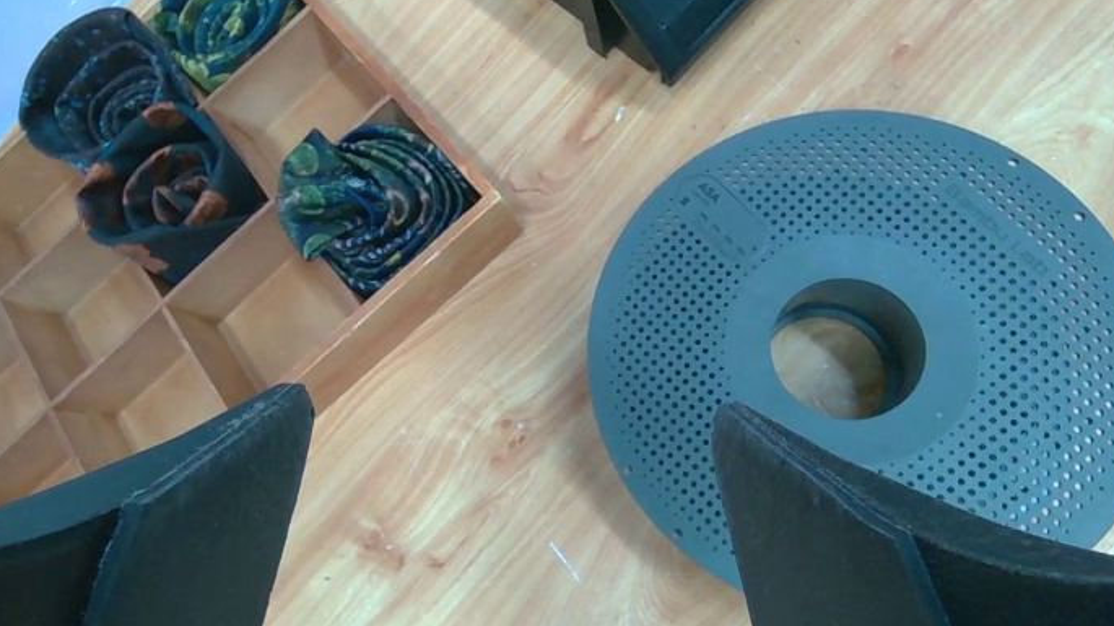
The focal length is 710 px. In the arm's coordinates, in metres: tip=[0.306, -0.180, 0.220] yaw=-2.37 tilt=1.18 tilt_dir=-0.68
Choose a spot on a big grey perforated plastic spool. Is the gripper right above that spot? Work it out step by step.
Big grey perforated plastic spool: at (857, 213)
Spot straight below the gripper: (611, 469)
Error right in the picture ≈ 0.099 m
Error up in the picture ≈ 0.098 m
Picture right, in the arm's axes = (cos(yaw), sin(yaw)) = (cos(-2.37), sin(-2.37)) = (-0.717, -0.697)
Picture up, in the arm's axes = (-sin(yaw), cos(yaw)) = (0.697, -0.717)
Move = error right * picture right + error up * picture up = 0.099 * (-0.717, -0.697) + 0.098 * (0.697, -0.717) = (-0.003, -0.139) m
New position = tip + move = (0.306, -0.180) + (-0.003, -0.139) = (0.303, -0.319) m
Length of the move = sqrt((-0.003)^2 + (-0.139)^2) = 0.139 m
Lined up (within 0.02 m)? 0.139 >= 0.02, so no
